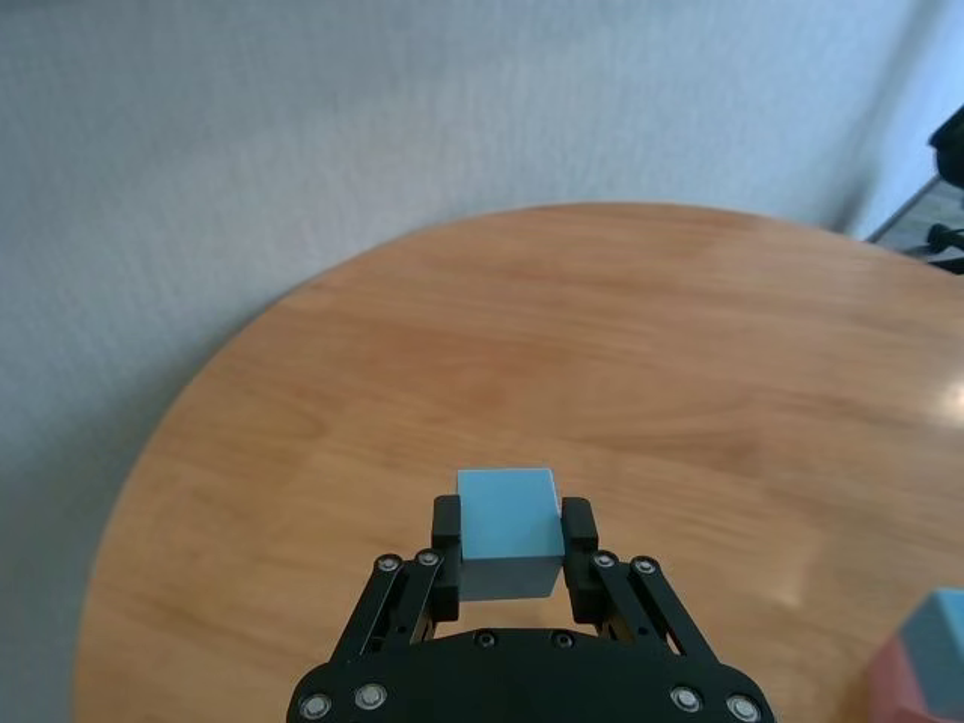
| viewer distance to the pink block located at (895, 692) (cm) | 21.3 |
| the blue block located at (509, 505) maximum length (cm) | 4.0 |
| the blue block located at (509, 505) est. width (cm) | 2.9 |
